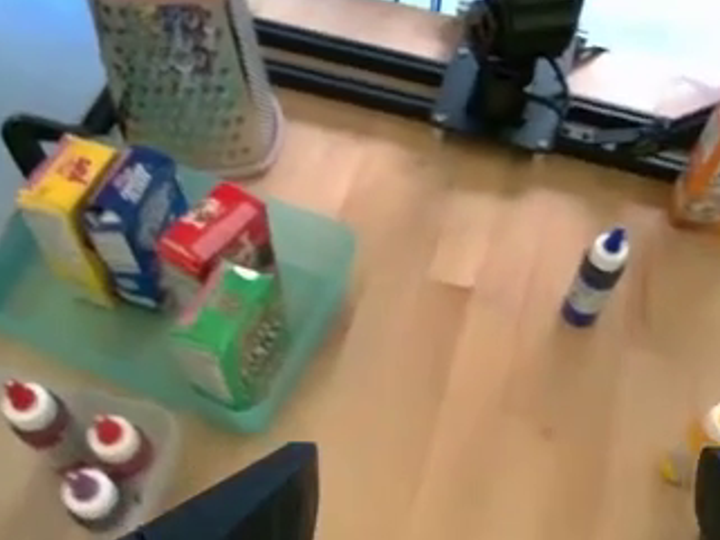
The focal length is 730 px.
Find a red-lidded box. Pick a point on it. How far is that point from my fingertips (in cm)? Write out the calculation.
Where the fingertips would meet: at (504, 477), depth ≈ 11.0 cm
Red-lidded box: at (218, 231), depth ≈ 50.6 cm
Ahead = object depth − fingertip depth = 50.6 − 11.0 = 39.6 cm
Right of the fingertips ≈ -16.3 cm
Down from the fingertips ≈ -10.2 cm
Straight-line distance = √(ahead² + right² + down²) = √(39.6² + (-16.3)² + (-10.2)²) = 44.0 cm
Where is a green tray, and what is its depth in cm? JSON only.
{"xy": [108, 341], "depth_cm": 59.4}
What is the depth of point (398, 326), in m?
0.63
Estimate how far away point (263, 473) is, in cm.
9.3
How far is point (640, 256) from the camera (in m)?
0.69
